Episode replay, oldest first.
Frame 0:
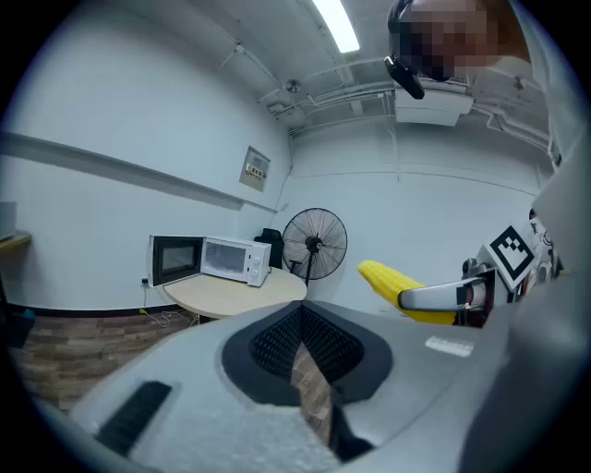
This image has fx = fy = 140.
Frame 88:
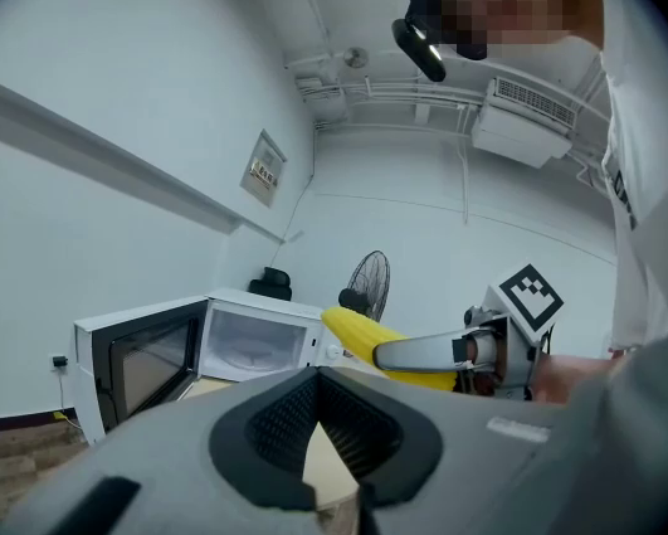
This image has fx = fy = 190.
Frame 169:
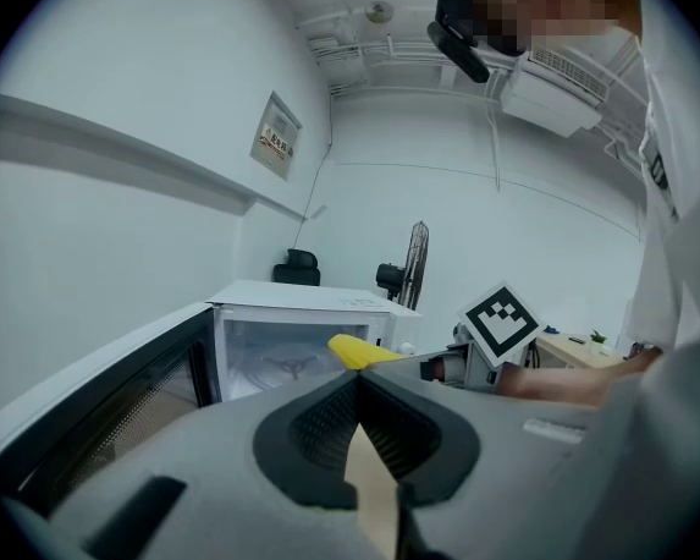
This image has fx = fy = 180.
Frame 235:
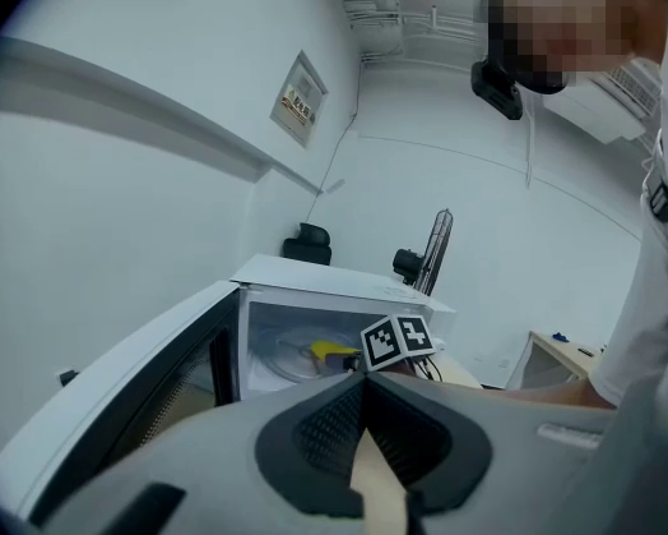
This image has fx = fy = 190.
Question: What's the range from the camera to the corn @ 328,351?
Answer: about 0.37 metres

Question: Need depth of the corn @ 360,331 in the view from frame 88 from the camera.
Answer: about 0.19 metres

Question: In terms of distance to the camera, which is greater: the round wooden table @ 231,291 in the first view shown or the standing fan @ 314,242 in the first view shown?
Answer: the standing fan

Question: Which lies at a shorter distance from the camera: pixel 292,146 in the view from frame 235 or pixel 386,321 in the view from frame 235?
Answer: pixel 386,321 in the view from frame 235

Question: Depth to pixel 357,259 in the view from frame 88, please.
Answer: about 1.90 metres

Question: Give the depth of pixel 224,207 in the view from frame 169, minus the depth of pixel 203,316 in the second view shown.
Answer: 0.63 metres

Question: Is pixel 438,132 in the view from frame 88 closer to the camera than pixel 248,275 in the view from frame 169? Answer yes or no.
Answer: no

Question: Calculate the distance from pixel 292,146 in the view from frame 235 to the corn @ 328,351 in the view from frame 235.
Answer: about 1.34 metres

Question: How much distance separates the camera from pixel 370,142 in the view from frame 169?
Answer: about 1.66 metres

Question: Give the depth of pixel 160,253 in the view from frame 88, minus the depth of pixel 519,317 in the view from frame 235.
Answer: -0.32 metres

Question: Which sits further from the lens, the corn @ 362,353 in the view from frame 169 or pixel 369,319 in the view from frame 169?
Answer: pixel 369,319 in the view from frame 169

